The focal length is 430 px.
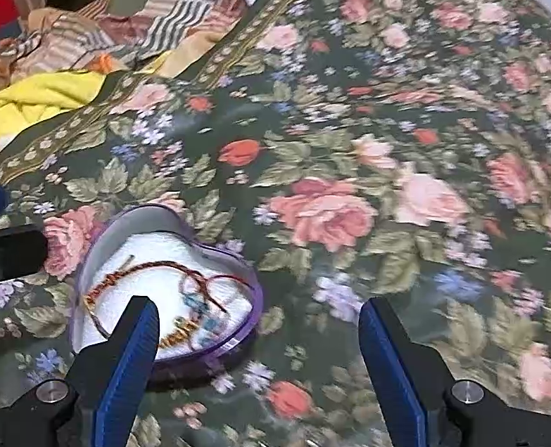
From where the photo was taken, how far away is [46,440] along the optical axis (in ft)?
0.206

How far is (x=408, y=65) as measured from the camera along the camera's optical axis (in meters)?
0.537

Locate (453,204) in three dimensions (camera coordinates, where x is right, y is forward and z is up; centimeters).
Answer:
(11.9, 27.4, 1.2)

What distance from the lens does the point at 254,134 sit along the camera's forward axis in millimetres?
315

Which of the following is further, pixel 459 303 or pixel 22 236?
pixel 459 303

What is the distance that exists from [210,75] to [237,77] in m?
0.037

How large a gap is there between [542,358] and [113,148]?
33.5 cm

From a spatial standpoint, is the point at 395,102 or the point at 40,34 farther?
the point at 40,34

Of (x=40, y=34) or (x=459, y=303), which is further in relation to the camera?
(x=40, y=34)

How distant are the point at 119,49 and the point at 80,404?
87.8cm

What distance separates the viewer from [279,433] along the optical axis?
20.2 cm

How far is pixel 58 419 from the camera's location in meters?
0.069

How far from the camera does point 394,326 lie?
0.337 feet

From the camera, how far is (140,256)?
0.777ft

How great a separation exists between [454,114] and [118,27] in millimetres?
832

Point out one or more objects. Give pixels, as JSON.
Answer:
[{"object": "floral bedspread", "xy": [480, 173]}, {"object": "red braided bracelet", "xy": [156, 282]}]

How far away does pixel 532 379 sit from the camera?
19.4 centimetres

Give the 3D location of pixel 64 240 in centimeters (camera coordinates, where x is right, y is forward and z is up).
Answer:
(-13.8, 26.3, -1.2)
